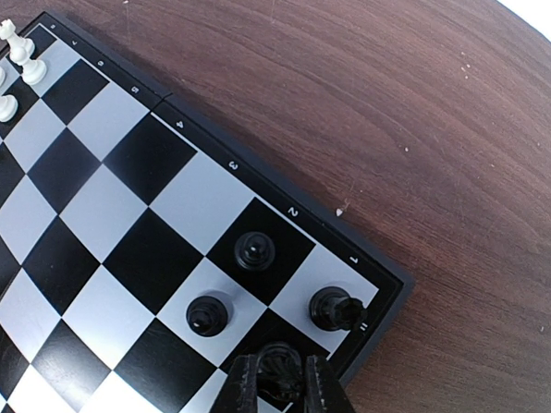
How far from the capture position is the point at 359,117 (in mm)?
160

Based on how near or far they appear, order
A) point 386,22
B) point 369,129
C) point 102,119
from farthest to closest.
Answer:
point 386,22, point 369,129, point 102,119

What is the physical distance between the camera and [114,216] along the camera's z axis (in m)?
0.12

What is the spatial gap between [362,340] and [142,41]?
0.20 metres

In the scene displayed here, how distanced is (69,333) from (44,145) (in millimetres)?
90

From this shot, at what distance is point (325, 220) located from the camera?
0.13m

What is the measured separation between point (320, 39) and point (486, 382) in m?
0.23

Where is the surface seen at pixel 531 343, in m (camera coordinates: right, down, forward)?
(0.159, 0.086, 0.137)

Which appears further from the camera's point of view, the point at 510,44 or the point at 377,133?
the point at 510,44

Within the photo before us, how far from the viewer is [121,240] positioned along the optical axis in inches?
4.65

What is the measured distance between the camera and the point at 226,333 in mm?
113

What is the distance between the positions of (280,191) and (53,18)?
0.19 m

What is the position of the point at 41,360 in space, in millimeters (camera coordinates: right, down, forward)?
(-104, 69, 100)

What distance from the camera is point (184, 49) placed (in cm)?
16.2

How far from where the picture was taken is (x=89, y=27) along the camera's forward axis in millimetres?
163

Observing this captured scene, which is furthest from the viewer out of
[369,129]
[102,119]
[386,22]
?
[386,22]

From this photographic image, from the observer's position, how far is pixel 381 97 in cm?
16.5

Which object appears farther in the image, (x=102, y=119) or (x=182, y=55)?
(x=182, y=55)

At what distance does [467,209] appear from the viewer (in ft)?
0.50

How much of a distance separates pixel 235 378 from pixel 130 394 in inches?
2.42

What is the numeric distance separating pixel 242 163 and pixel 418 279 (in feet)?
0.33

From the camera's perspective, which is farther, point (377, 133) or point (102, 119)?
point (377, 133)

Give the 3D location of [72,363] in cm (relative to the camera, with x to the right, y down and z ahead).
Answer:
(-8.6, 6.7, 10.2)
